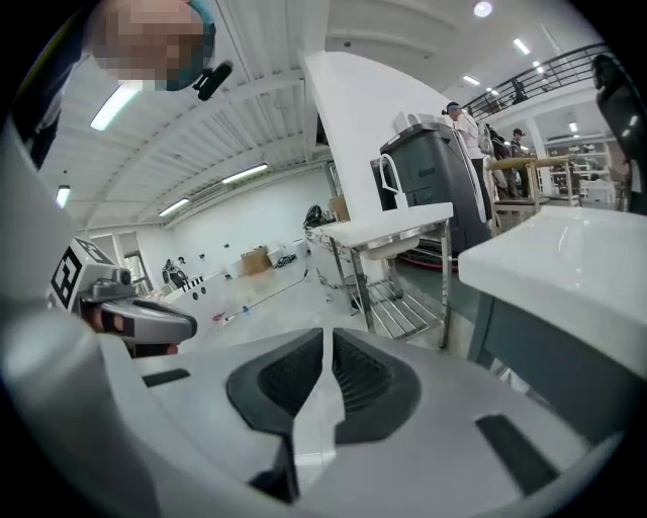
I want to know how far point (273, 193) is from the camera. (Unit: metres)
4.58
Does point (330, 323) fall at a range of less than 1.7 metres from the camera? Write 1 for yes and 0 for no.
1
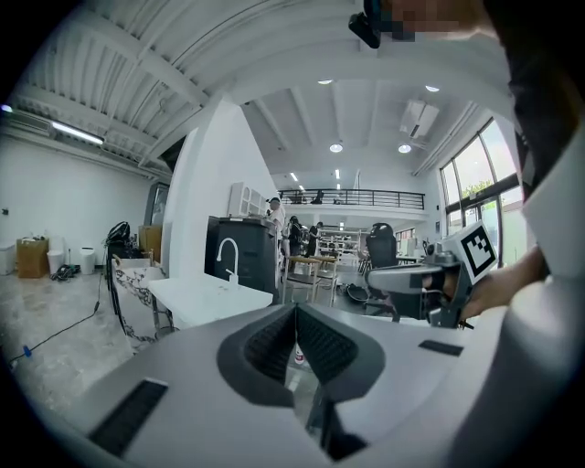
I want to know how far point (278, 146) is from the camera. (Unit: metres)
5.93
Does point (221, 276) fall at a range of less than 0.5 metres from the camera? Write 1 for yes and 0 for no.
0
